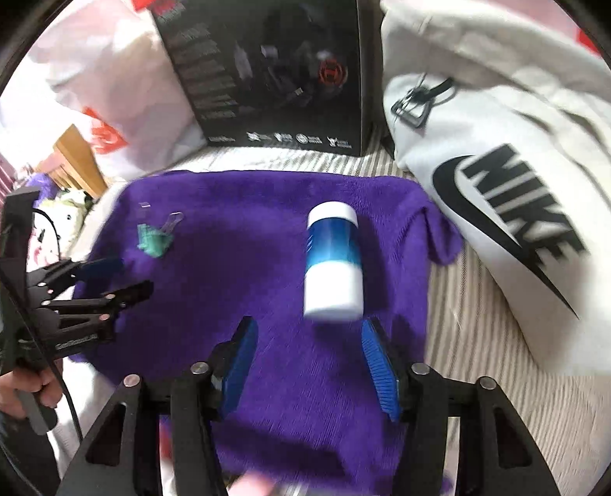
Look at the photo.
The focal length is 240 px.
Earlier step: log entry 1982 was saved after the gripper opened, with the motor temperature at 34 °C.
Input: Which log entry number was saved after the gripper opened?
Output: Log entry 1982 was saved after the gripper opened.
Input: distance from camera to the surface at (312,136)? Answer in centimetres. Use a full sentence.
Output: The estimated depth of the surface at (312,136) from the camera is 24.1 centimetres.
Input: Which one's nearer, the blue-and-white bottle at pixel (332,261) or the surface at (151,127)? Use a full sentence.
Output: From the camera's viewpoint, the closer of the blue-and-white bottle at pixel (332,261) and the surface at (151,127) is the blue-and-white bottle at pixel (332,261).
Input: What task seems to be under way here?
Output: Picking up small items from a towel
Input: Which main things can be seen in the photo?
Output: Bottle, binder clip, purple towel, grippers, black box, bags
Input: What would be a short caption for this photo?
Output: Gripper over a purple towel
